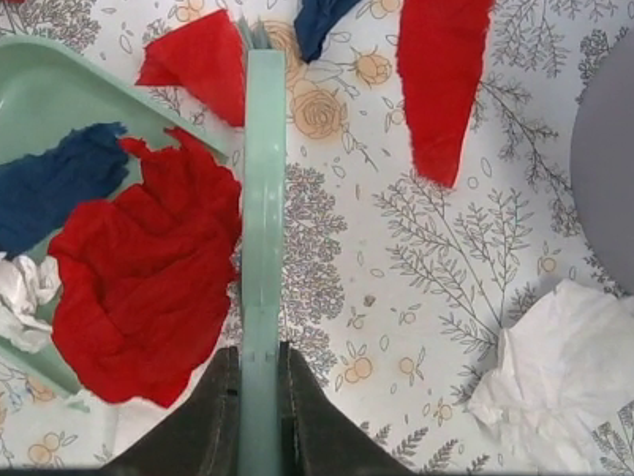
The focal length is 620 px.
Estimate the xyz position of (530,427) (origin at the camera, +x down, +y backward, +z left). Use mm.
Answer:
(102, -337, -115)

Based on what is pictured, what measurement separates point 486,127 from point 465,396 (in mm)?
149

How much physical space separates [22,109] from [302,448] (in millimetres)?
295

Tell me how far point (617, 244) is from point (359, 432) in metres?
0.280

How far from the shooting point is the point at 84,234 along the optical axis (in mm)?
267

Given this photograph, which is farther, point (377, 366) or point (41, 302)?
point (377, 366)

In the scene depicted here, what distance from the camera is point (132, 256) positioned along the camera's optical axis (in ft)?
0.893

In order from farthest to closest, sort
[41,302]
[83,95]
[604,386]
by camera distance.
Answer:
[604,386] > [83,95] > [41,302]

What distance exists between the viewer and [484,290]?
0.350m

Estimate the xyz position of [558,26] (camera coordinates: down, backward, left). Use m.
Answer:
(-0.117, -0.364, -0.134)

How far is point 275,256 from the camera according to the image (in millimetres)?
144

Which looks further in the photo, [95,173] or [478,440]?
[478,440]

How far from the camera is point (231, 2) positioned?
34.9 cm

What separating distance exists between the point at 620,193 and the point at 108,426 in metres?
0.288

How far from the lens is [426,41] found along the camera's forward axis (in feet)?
1.165

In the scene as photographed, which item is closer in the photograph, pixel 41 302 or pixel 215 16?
pixel 41 302

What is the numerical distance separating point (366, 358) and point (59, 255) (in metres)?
0.170

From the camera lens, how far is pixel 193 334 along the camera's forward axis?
0.920 ft

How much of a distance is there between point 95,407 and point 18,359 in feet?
0.162

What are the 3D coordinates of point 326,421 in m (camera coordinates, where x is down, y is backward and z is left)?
(0.028, -0.095, -0.001)

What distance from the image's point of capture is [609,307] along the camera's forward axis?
13.20 inches

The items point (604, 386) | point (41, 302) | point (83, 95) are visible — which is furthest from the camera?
point (604, 386)

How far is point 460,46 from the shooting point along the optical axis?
14.02 inches
